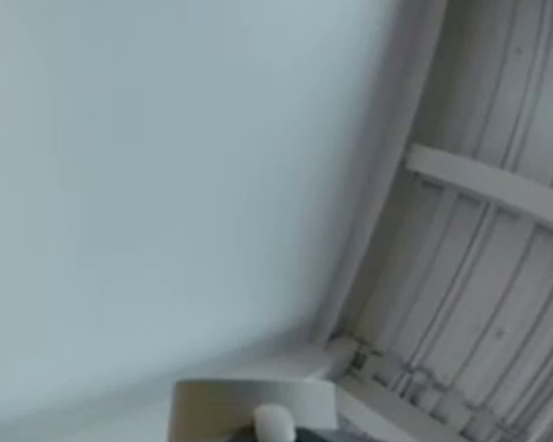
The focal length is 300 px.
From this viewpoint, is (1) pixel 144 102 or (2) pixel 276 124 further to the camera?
(2) pixel 276 124

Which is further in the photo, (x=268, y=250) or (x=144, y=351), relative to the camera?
(x=268, y=250)

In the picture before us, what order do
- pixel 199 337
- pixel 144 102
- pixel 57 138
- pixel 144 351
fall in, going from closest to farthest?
1. pixel 57 138
2. pixel 144 102
3. pixel 144 351
4. pixel 199 337

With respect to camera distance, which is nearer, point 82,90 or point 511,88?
point 82,90

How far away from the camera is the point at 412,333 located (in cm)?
180.6

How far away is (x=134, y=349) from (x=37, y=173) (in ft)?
2.069

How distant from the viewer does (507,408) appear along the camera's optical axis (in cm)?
137.2

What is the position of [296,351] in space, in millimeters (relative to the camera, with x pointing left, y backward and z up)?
(-129, -1690, -768)

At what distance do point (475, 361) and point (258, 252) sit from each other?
4.914ft

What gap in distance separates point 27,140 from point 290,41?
82.7 cm

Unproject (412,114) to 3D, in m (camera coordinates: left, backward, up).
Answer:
(-0.703, -1.545, 0.570)

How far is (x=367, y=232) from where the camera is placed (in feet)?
5.477

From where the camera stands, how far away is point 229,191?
1.006 meters

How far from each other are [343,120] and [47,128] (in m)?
1.115

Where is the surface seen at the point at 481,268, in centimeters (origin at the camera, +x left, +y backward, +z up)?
(-119.3, -159.7, -23.5)

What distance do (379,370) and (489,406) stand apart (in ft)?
2.480

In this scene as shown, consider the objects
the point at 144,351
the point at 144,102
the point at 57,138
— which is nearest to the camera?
the point at 57,138

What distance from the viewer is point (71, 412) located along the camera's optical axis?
733mm

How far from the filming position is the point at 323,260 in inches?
63.77

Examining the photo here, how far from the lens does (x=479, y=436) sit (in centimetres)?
143.2

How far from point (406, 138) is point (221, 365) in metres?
1.465

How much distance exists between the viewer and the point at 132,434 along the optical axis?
0.823m

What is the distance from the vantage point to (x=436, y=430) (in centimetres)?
152.5
